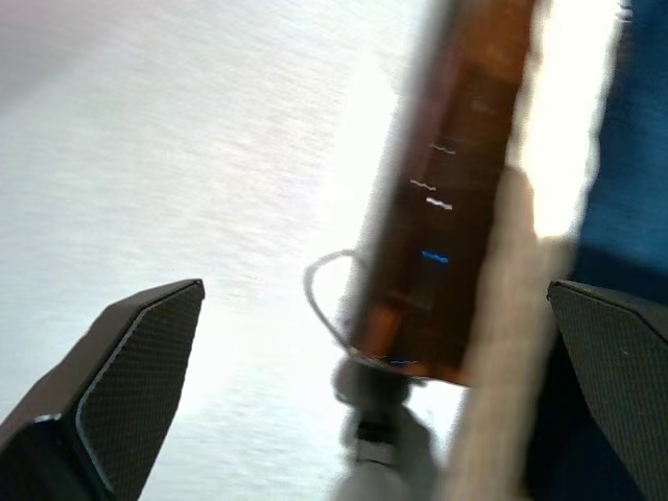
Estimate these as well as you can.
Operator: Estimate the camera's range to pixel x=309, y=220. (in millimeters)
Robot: 509 mm.
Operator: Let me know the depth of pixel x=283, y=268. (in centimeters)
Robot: 51.1 cm.
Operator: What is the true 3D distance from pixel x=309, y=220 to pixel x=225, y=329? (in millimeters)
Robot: 175 mm.
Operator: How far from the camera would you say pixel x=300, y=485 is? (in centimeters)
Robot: 48.9 cm.
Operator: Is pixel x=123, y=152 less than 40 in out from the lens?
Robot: Yep.
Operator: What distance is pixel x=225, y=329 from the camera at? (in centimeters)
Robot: 52.1 cm.
